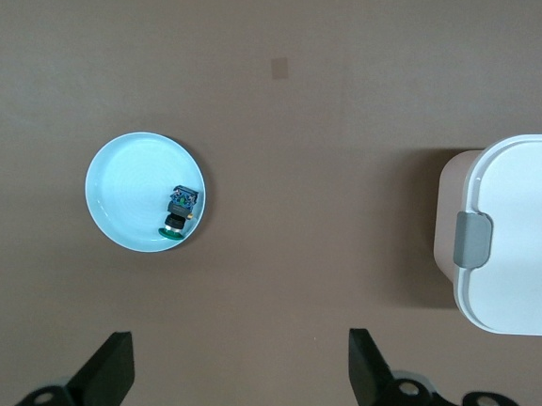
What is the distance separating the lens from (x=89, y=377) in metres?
0.115

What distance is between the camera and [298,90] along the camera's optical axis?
0.538 metres

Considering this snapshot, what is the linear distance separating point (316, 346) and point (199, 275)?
22.8 centimetres

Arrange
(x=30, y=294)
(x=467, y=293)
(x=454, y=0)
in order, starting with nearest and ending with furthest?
1. (x=467, y=293)
2. (x=454, y=0)
3. (x=30, y=294)

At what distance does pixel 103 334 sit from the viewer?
0.614 meters

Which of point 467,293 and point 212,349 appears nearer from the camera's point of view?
point 467,293

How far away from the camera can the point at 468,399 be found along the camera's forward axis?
0.323 ft

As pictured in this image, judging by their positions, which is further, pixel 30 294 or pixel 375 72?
pixel 30 294

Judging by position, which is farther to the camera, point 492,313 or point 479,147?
point 479,147

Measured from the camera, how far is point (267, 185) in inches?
22.19

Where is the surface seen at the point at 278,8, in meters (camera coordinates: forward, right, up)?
(0.518, 0.011, 0.280)

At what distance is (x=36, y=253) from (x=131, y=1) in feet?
1.393

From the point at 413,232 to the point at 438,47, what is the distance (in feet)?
0.906

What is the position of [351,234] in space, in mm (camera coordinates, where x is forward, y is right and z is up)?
(574, 126, -49)

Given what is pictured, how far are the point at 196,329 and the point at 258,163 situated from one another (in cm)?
29.7

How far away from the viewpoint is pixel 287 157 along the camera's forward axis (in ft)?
1.822

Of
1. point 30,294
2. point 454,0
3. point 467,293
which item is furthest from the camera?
point 30,294

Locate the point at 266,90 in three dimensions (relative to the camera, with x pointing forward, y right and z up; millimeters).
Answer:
(539, -6, 167)

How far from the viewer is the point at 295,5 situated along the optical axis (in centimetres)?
51.7

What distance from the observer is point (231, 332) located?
23.94 inches

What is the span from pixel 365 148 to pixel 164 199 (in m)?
0.320

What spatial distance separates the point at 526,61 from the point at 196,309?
2.059ft

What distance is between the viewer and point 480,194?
0.402 m
